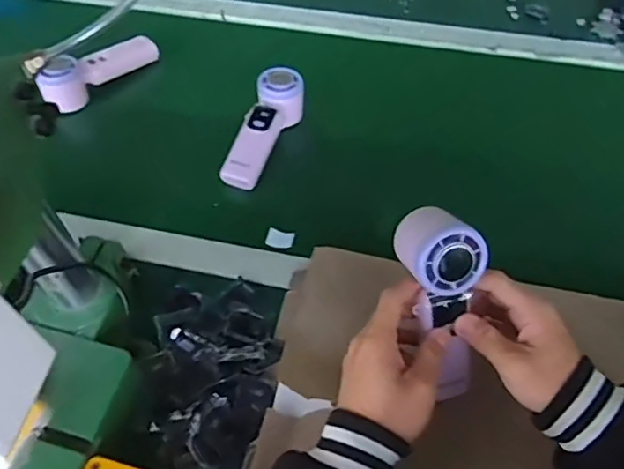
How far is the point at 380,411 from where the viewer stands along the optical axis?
1.292 ft

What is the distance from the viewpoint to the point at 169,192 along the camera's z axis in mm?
693

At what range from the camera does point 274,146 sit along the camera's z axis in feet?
2.20

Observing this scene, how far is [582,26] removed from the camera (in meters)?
0.82

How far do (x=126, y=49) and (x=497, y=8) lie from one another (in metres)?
0.61

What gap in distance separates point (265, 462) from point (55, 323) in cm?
22.2

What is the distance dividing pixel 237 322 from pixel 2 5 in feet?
2.34

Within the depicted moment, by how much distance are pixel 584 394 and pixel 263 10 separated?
2.276 feet

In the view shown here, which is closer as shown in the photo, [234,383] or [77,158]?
[234,383]

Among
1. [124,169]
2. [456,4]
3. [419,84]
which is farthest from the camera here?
[456,4]

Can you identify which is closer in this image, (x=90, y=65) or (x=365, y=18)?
(x=90, y=65)

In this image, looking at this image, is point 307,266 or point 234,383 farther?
point 307,266

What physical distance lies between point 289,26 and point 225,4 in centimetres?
10.9

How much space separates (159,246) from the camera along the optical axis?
2.009 feet

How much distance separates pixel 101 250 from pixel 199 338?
127 mm

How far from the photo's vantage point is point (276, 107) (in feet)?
2.21

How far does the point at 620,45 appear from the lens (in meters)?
0.79

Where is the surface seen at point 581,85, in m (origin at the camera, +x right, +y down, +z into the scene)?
(0.401, -0.223, 0.826)

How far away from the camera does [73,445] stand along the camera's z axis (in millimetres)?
439

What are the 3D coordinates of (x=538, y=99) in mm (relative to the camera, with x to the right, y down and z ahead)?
(352, -211, 863)

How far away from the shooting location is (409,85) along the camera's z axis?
81.4cm

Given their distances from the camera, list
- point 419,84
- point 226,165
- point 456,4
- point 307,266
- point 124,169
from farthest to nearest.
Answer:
point 456,4
point 419,84
point 124,169
point 226,165
point 307,266

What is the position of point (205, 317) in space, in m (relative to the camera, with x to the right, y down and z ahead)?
(-0.105, 0.082, 0.548)
